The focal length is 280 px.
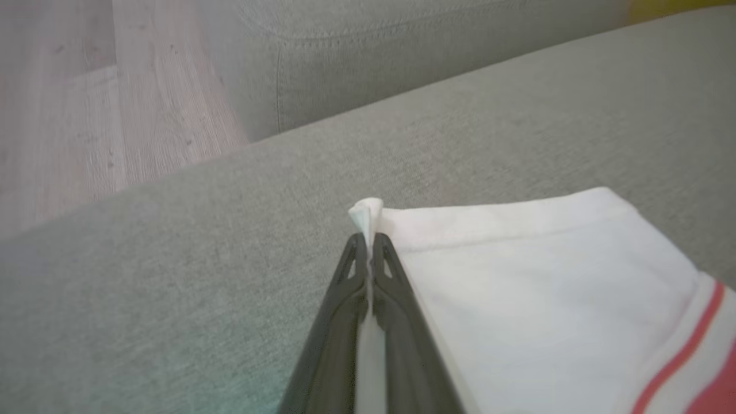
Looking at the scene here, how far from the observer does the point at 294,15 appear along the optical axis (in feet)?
0.81

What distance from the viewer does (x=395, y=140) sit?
0.514 ft

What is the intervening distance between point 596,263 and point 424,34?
259mm

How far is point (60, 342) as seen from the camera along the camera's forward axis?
10.1 cm

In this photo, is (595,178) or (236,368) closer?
(236,368)

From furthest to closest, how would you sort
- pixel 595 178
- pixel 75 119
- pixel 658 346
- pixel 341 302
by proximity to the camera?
pixel 75 119 → pixel 595 178 → pixel 658 346 → pixel 341 302

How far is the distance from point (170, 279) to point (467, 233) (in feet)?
0.41

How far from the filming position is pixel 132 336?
0.10 m

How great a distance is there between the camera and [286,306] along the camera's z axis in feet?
0.35

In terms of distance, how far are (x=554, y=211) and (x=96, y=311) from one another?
0.20 m

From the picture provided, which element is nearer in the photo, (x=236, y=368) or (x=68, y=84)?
(x=236, y=368)

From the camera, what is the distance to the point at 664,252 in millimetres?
113

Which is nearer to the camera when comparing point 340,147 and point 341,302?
point 341,302

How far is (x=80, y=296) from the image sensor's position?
110mm

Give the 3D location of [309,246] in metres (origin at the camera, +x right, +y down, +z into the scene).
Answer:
(-0.025, 0.012, 0.120)

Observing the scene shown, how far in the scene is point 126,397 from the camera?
0.09 meters

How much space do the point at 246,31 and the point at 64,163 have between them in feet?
1.96

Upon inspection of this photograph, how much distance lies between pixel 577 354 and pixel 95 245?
20.3 cm

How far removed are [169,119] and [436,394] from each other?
0.77 m

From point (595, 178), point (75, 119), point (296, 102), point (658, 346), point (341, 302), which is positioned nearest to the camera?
point (341, 302)

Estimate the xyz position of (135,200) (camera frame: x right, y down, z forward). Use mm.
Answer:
(-117, -9, 139)

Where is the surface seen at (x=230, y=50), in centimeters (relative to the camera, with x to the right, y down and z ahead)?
(-14.1, -17.4, 28.5)

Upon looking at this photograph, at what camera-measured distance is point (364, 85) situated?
276 mm
